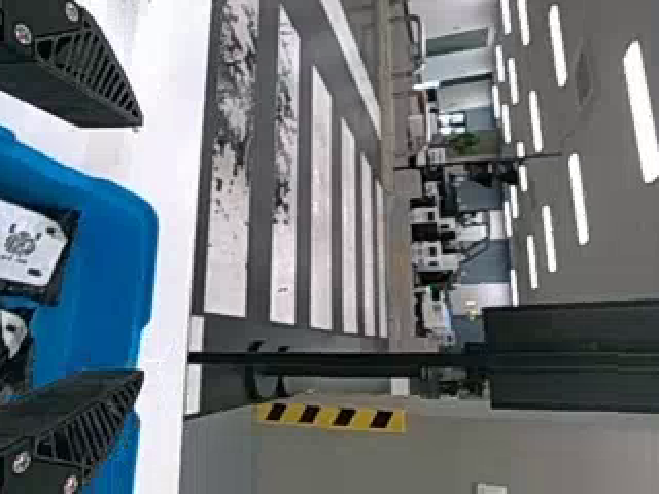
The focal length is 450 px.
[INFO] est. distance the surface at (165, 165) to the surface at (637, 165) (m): 4.49
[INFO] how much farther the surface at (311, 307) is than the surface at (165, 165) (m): 2.76
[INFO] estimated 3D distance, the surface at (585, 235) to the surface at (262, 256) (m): 4.10
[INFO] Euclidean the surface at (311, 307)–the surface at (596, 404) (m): 2.16
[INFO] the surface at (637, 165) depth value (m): 3.98
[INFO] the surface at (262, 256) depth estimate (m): 2.59
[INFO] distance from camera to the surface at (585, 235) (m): 5.11
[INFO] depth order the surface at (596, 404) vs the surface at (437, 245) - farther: surface at (437, 245)
